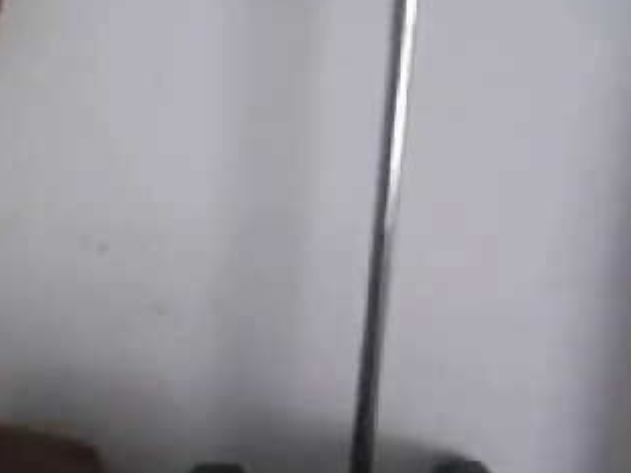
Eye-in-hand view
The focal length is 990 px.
- the depth at the spot at pixel (199, 51)?
- 4.4 in
- Calculate the distance from the spot at pixel (411, 261) to the spot at pixel (199, 51).
- 1.3 in
- Under 3.8 in from the camera, the spot at pixel (81, 405)? True or false?
- false
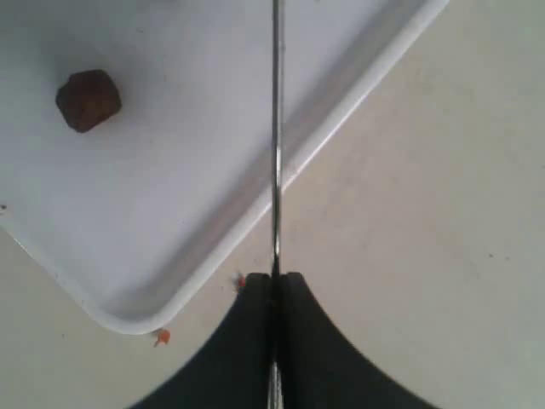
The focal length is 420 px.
- the depth at the spot at pixel (410, 331)?
- 7.0 in
- Calculate the distance from the spot at pixel (403, 339) to the spot at pixel (282, 250).
- 2.5 in
- Under 1 in from the camera, the spot at pixel (214, 377)? True or false?
- false
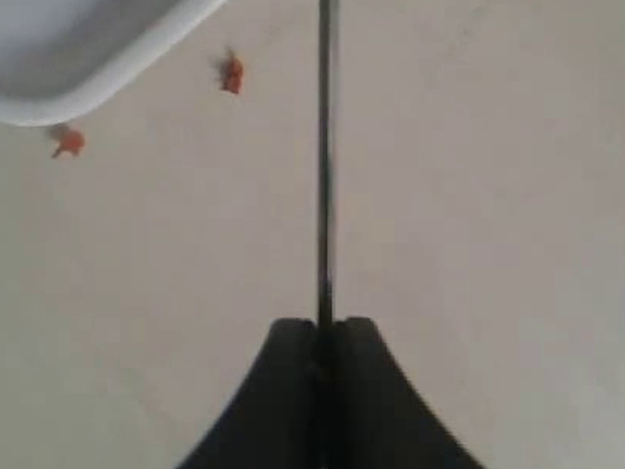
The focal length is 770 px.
- the depth at the spot at pixel (521, 42)?
- 7.0 in
- Calculate the distance from the spot at pixel (469, 282) to the spot at pixel (367, 468).
- 4.9 in
- Under 2 in from the camera, the spot at pixel (399, 457)? True or false?
- false
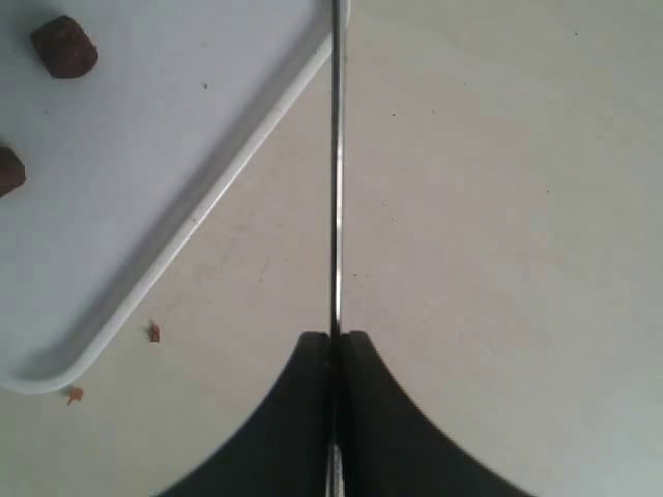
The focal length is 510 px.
- the depth at the spot at pixel (442, 473)?
- 2.6 in
- Calculate the distance from the spot at pixel (23, 40) to the spot at pixel (93, 236).
- 4.1 in
- Under 18 in from the camera, the spot at pixel (539, 483)? True or false?
- true
